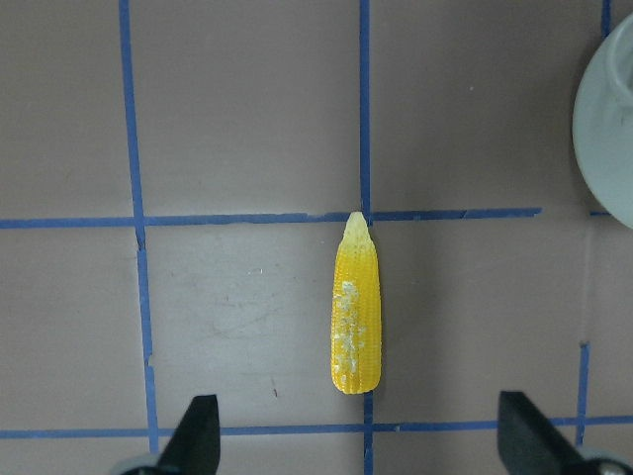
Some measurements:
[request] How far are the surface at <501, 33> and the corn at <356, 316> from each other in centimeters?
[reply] 26.8
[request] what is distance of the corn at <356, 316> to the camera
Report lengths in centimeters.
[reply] 40.1
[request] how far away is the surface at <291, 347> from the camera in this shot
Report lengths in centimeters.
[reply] 43.4
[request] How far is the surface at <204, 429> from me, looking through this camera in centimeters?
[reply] 12.9
